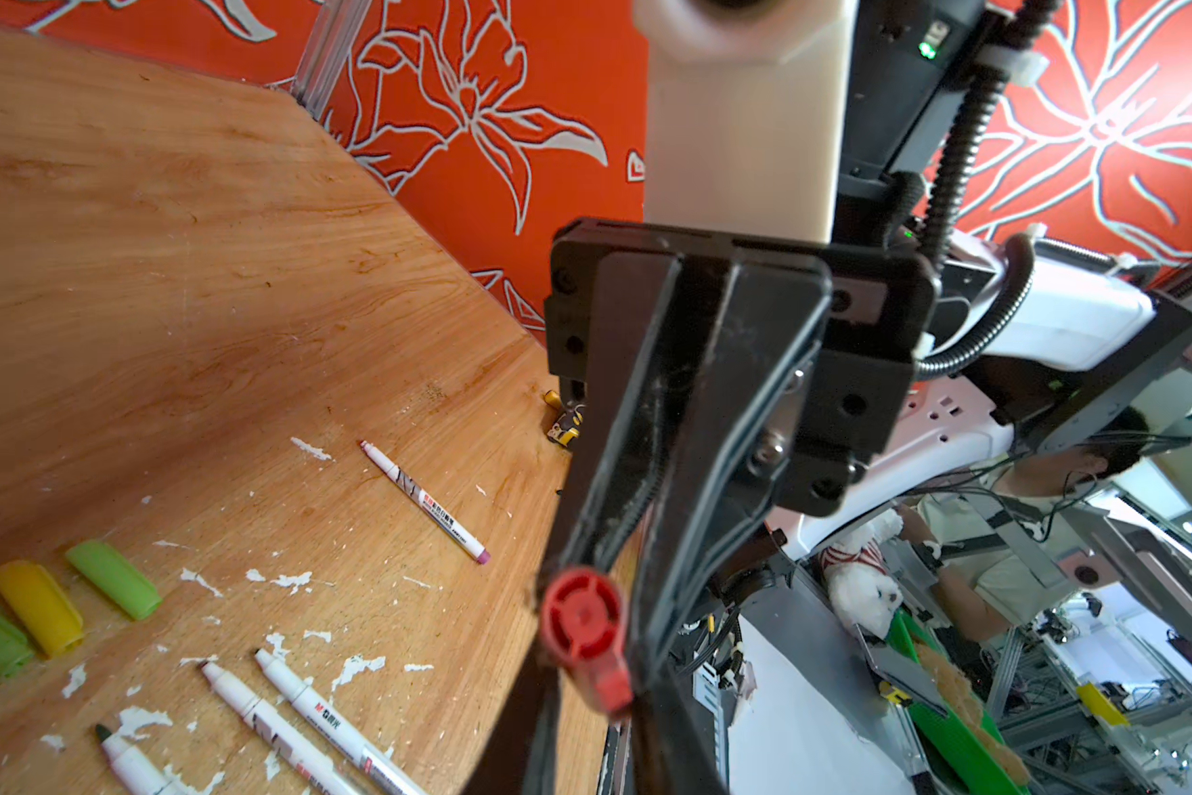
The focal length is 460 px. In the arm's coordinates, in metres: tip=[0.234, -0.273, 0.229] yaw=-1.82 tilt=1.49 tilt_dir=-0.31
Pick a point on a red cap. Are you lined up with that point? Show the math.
Red cap: at (585, 617)
Going straight down, the gripper lands at: (584, 649)
Gap right in the picture ≈ -0.019 m
Gap up in the picture ≈ -0.013 m (measured in the arm's xy plane; from this camera angle, the point appears above the landing spot)
Picture right, in the arm's axes = (cos(yaw), sin(yaw)) = (cos(-1.82), sin(-1.82)) = (-0.247, -0.969)
Picture up, in the arm's axes = (-sin(yaw), cos(yaw)) = (0.969, -0.247)
Move = gap right · picture right + gap up · picture up = -0.019 · (-0.247, -0.969) + (-0.013) · (0.969, -0.247) = (-0.008, 0.022) m
Goal = tip + move = (0.234, -0.273) + (-0.008, 0.022) = (0.226, -0.251) m
Distance to move = √((-0.008)² + 0.022²) = 0.023 m
Lined up (within 0.02 m)? 0.023 ≥ 0.02, so no
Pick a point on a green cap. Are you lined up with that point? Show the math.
Green cap: at (93, 558)
Going straight down, the gripper lands at: (584, 649)
Gap right in the picture ≈ -0.126 m
Gap up in the picture ≈ 0.088 m
Picture right, in the arm's axes = (cos(yaw), sin(yaw)) = (cos(-1.82), sin(-1.82)) = (-0.247, -0.969)
Picture up, in the arm's axes = (-sin(yaw), cos(yaw)) = (0.969, -0.247)
Move = gap right · picture right + gap up · picture up = -0.126 · (-0.247, -0.969) + 0.088 · (0.969, -0.247) = (0.116, 0.100) m
Goal = tip + move = (0.234, -0.273) + (0.116, 0.100) = (0.350, -0.173) m
Distance to move = √(0.116² + 0.100²) = 0.153 m
Lined up (within 0.02 m)? 0.153 ≥ 0.02, so no
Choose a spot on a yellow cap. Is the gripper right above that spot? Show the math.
Yellow cap: at (57, 634)
Going straight down, the gripper lands at: (584, 649)
Gap right in the picture ≈ -0.116 m
Gap up in the picture ≈ 0.059 m
Picture right, in the arm's axes = (cos(yaw), sin(yaw)) = (cos(-1.82), sin(-1.82)) = (-0.247, -0.969)
Picture up, in the arm's axes = (-sin(yaw), cos(yaw)) = (0.969, -0.247)
Move = gap right · picture right + gap up · picture up = -0.116 · (-0.247, -0.969) + 0.059 · (0.969, -0.247) = (0.086, 0.098) m
Goal = tip + move = (0.234, -0.273) + (0.086, 0.098) = (0.320, -0.175) m
Distance to move = √(0.086² + 0.098²) = 0.130 m
Lined up (within 0.02 m)? 0.130 ≥ 0.02, so no
